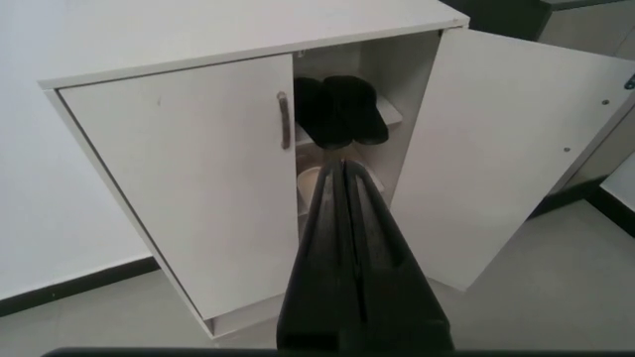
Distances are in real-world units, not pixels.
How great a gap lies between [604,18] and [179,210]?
29.16 inches

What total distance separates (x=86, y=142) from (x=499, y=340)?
1.04 meters

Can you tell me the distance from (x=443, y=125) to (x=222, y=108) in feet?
1.16

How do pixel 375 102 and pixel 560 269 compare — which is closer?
pixel 375 102

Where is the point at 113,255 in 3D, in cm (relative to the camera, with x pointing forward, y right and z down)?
(87.6, -54.5, 20.2)

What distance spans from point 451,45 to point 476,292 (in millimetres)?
791

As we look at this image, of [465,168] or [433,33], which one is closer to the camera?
[433,33]

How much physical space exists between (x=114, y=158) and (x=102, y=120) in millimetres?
50

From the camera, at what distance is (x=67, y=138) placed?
618 mm

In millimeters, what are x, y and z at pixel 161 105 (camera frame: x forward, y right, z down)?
(346, -164, -79)

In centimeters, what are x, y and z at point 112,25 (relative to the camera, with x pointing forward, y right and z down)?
(36.2, -22.6, -17.2)

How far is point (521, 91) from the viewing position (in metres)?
0.45

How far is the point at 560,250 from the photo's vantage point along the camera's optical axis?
107.4 centimetres

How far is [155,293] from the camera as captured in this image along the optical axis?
92.5cm

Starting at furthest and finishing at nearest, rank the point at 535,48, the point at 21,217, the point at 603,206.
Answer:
1. the point at 603,206
2. the point at 21,217
3. the point at 535,48

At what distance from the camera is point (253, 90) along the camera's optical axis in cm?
37.7

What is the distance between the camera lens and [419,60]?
52.1cm

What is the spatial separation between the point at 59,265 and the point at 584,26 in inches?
48.28

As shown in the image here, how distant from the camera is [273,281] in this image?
0.72 metres

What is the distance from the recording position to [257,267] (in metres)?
0.66

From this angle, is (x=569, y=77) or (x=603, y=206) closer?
(x=569, y=77)

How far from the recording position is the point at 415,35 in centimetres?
51.4

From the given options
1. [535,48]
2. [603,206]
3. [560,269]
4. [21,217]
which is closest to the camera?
[535,48]
